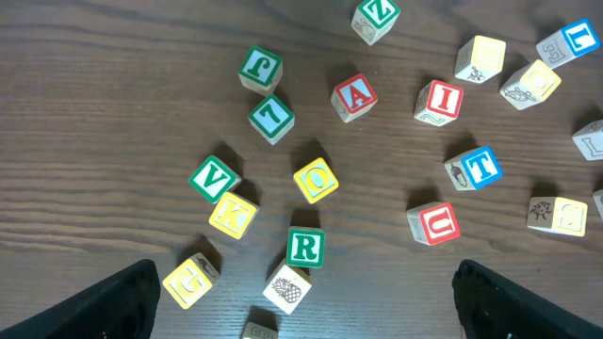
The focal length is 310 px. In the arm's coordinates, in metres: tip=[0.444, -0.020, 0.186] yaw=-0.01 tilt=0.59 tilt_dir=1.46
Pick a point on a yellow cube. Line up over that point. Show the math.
Yellow cube: pixel (315, 179)
Where the gripper would land: (289, 235)
Error right in the picture ≈ 0.021 m
Error up in the picture ≈ 0.047 m
Picture right, in the arm's axes = (cos(yaw), sin(yaw)) = (cos(-0.01), sin(-0.01)) = (1.000, -0.010)
Picture up, in the arm's axes = (-sin(yaw), cos(yaw)) = (0.010, 1.000)
Move = error right × picture right + error up × picture up = 0.021 × (1.000, -0.010) + 0.047 × (0.010, 1.000) = (0.021, 0.047) m
New position = tip + move = (0.444, -0.020) + (0.021, 0.047) = (0.465, 0.027) m
Distance to move = √(0.021² + 0.047²) = 0.051 m
Already lined up (within 0.02 m)? 0.051 ≥ 0.02, so no
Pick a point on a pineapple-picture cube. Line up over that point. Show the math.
Pineapple-picture cube: pixel (287, 286)
Where the gripper would land: (289, 235)
Error right in the picture ≈ -0.001 m
Error up in the picture ≈ -0.041 m
Picture right, in the arm's axes = (cos(yaw), sin(yaw)) = (cos(-0.01), sin(-0.01)) = (1.000, -0.010)
Picture up, in the arm's axes = (-sin(yaw), cos(yaw)) = (0.010, 1.000)
Move = error right × picture right + error up × picture up = -0.001 × (1.000, -0.010) + (-0.041) × (0.010, 1.000) = (-0.001, -0.041) m
New position = tip + move = (0.444, -0.020) + (-0.001, -0.041) = (0.443, -0.061) m
Distance to move = √((-0.001)² + (-0.041)²) = 0.041 m
Already lined up (within 0.02 m)? 0.041 ≥ 0.02, so no
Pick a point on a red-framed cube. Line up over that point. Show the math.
Red-framed cube: pixel (354, 98)
Where the gripper would land: (289, 235)
Error right in the picture ≈ 0.056 m
Error up in the picture ≈ 0.119 m
Picture right, in the arm's axes = (cos(yaw), sin(yaw)) = (cos(-0.01), sin(-0.01)) = (1.000, -0.010)
Picture up, in the arm's axes = (-sin(yaw), cos(yaw)) = (0.010, 1.000)
Move = error right × picture right + error up × picture up = 0.056 × (1.000, -0.010) + 0.119 × (0.010, 1.000) = (0.057, 0.118) m
New position = tip + move = (0.444, -0.020) + (0.057, 0.118) = (0.501, 0.098) m
Distance to move = √(0.057² + 0.118²) = 0.131 m
Already lined up (within 0.02 m)? 0.131 ≥ 0.02, so no
